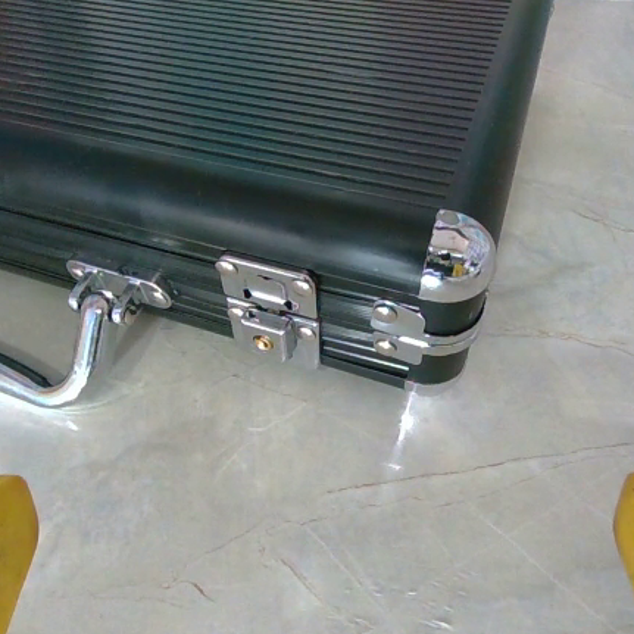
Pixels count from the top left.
**Question:** Would you need to subtract from the chrome handle at column 106, row 296's x-coordinate to reach the centre's x?
Options: no | yes
**Answer:** no

**Question:** If the arm reached for the image centre instead of the chrome handle at column 106, row 296, which way would it need to shift to reach the chrome handle at column 106, row 296, right or left?
Options: right | left
**Answer:** left

